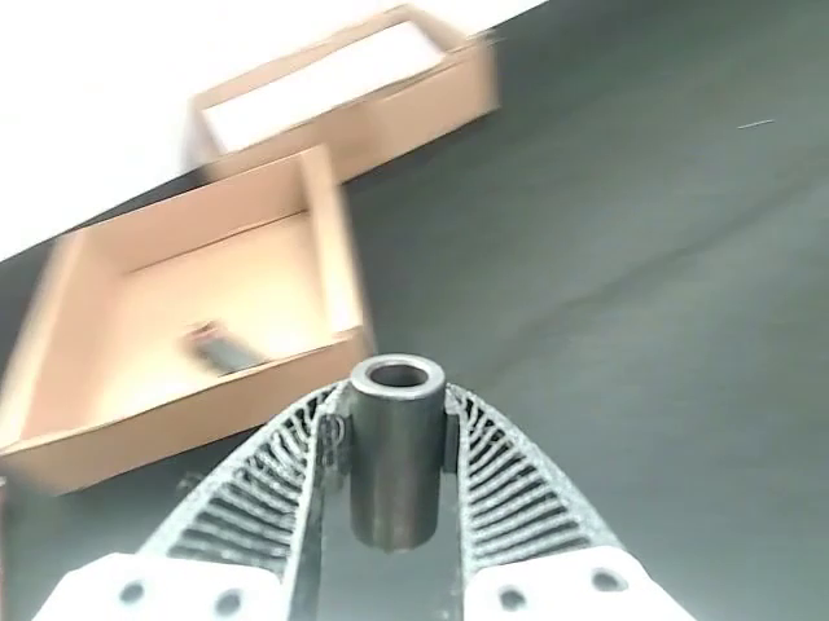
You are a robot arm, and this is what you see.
Hey, how wide's the grey metal sleeve at 395,458?
2.0 cm.
Okay, and how long is the grey metal sleeve at 395,458?
4.3 cm.
Find the distance between the grey metal sleeve at 395,458 and the camera.
12.0 cm.
